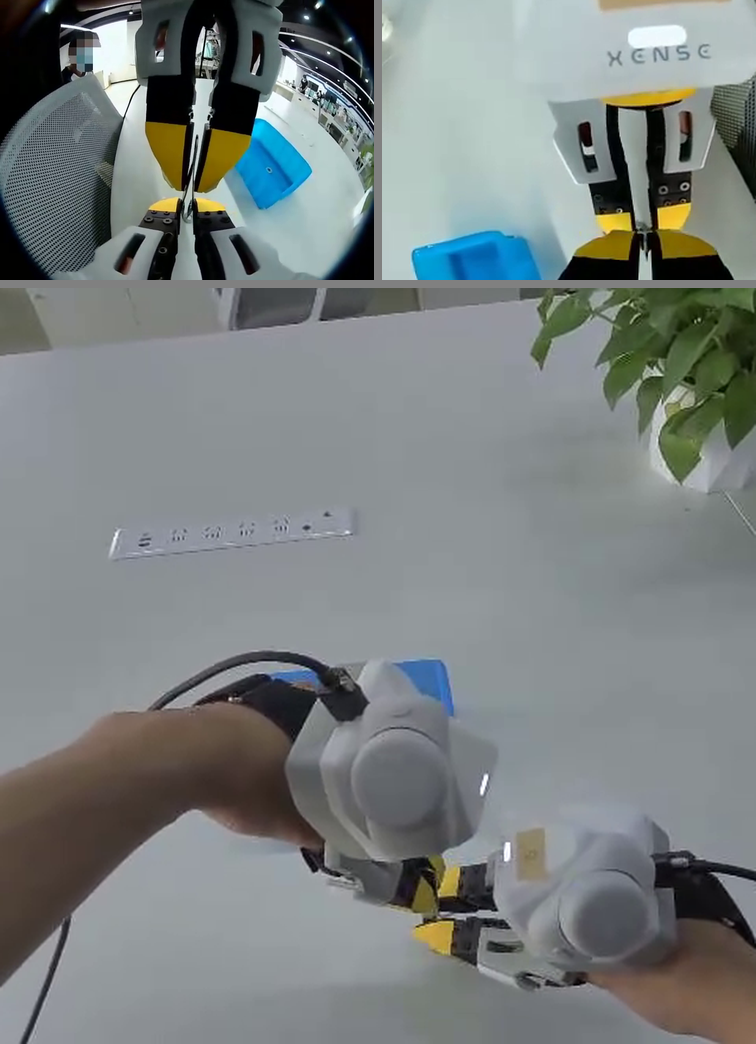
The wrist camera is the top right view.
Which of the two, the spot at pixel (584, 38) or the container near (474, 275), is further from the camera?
The container near (474, 275).
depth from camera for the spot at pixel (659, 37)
1.5 inches.
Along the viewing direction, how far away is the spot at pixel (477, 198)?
9.7 inches.
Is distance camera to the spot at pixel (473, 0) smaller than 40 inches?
Yep.
